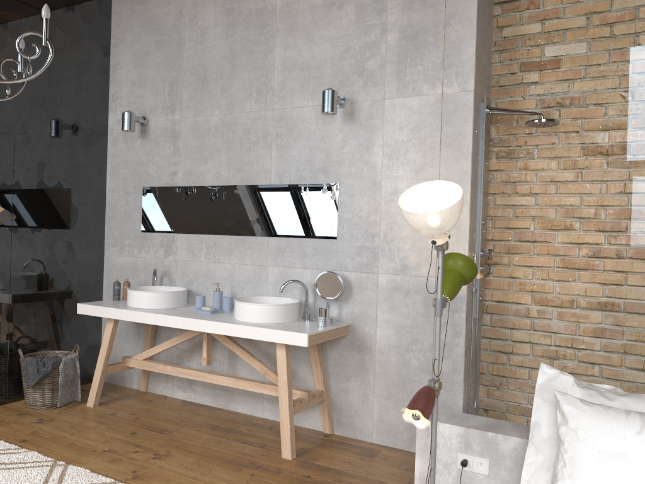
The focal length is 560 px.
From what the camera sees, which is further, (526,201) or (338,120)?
(338,120)

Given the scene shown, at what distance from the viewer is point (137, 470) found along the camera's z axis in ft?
10.1

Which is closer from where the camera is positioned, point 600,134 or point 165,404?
point 600,134

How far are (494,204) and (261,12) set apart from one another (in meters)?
2.44

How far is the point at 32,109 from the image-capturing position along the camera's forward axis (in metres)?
4.26

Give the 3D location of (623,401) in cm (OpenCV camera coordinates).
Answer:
(114, 60, 211)

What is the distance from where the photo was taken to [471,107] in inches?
107

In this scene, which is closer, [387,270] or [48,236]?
[387,270]

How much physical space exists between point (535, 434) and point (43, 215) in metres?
3.84

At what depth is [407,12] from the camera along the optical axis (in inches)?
139

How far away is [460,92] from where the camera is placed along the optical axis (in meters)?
2.74

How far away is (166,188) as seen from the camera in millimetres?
4522

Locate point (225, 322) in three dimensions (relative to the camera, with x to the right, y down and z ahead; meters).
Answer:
(-0.61, 0.51, 3.51)

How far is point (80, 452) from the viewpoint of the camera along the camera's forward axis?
10.9 ft

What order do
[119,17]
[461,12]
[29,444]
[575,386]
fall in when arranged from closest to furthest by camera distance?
[575,386] → [461,12] → [29,444] → [119,17]

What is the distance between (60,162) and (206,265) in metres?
1.46

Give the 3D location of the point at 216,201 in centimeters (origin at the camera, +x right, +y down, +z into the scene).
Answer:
(-81, -31, 427)

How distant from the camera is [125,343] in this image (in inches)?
187

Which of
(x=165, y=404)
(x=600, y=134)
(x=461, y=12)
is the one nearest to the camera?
(x=600, y=134)

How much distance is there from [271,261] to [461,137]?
1.79 meters

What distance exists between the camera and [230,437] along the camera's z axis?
12.0 ft

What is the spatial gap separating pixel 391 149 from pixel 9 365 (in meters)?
3.22

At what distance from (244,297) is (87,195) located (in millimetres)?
1844
